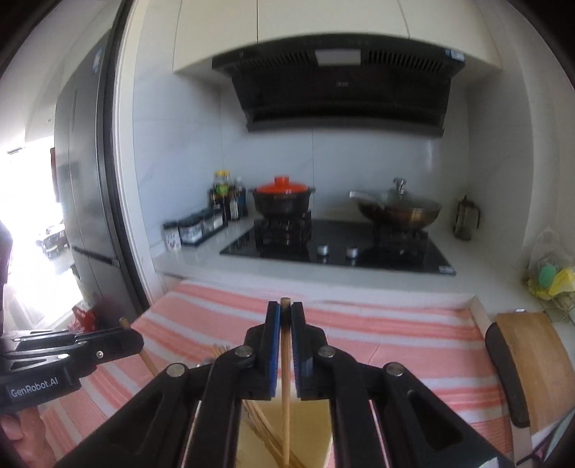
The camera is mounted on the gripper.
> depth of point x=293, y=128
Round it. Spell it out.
ninety-five centimetres
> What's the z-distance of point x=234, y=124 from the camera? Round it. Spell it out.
one hundred one centimetres
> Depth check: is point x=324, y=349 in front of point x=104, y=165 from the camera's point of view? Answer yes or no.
yes
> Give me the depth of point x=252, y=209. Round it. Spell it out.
one hundred sixteen centimetres
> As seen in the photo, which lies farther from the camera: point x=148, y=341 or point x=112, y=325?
point x=112, y=325
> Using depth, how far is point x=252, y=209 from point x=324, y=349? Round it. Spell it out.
one hundred twelve centimetres
